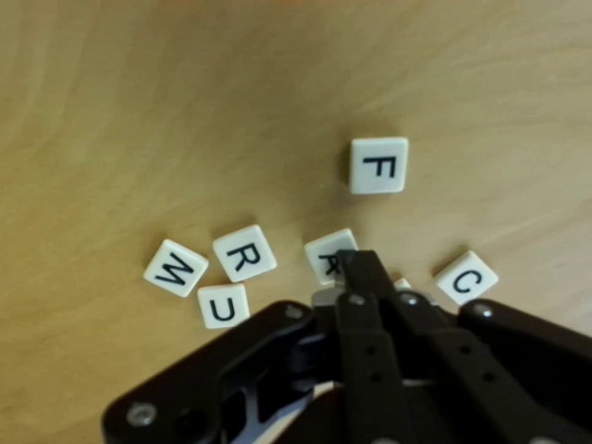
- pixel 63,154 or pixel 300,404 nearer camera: pixel 300,404
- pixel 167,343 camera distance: 19 cm
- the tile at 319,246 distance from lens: 17 cm
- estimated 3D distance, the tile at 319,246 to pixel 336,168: 3 cm
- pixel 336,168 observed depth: 16 cm
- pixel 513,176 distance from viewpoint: 16 cm
